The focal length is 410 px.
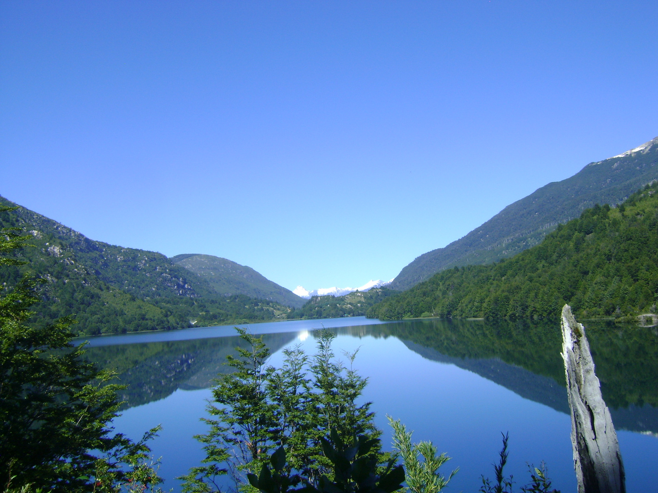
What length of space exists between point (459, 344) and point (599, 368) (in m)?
27.0

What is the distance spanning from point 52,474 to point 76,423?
14.9 feet

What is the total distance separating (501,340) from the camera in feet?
207

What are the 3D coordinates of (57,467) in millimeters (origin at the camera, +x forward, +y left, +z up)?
(11398, 7458, -6075)

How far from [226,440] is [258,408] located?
2.08 meters

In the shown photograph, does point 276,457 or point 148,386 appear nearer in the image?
point 276,457

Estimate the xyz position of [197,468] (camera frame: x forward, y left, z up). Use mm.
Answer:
(17984, 5720, -9625)

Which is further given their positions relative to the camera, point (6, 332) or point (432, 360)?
point (432, 360)

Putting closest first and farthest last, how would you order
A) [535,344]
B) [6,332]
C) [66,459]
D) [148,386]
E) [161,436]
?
1. [6,332]
2. [66,459]
3. [161,436]
4. [148,386]
5. [535,344]

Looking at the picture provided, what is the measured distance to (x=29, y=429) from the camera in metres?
11.6

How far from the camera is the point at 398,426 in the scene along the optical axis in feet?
38.9

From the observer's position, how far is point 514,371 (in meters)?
41.9

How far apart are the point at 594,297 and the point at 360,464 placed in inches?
3531

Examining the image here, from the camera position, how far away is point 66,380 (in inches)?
607

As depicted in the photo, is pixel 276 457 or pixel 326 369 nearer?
pixel 276 457

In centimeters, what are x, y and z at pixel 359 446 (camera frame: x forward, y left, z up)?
(183, -13, -89)

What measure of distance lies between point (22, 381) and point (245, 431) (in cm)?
1411

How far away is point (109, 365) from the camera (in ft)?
187

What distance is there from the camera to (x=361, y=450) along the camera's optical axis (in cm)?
188

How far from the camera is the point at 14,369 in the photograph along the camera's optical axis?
1145 centimetres

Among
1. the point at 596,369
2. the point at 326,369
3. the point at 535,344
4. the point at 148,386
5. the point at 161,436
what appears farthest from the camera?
the point at 535,344

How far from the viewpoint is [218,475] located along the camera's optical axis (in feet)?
68.3

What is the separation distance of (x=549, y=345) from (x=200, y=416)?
4391 cm
